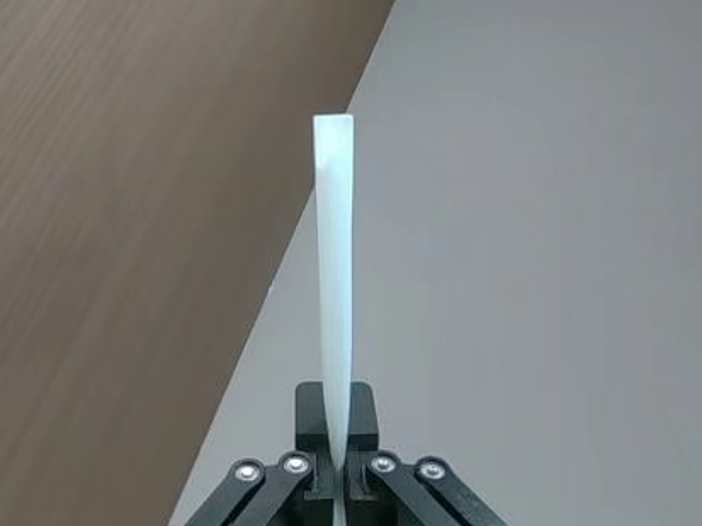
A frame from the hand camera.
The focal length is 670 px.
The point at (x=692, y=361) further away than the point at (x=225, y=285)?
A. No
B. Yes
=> A.
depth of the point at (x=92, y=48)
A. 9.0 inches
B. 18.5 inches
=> B.
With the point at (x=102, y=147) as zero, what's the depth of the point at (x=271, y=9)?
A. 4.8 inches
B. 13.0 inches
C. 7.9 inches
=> C.
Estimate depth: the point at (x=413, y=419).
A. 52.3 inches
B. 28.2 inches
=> B.
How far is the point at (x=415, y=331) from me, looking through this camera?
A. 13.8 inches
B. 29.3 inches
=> B.
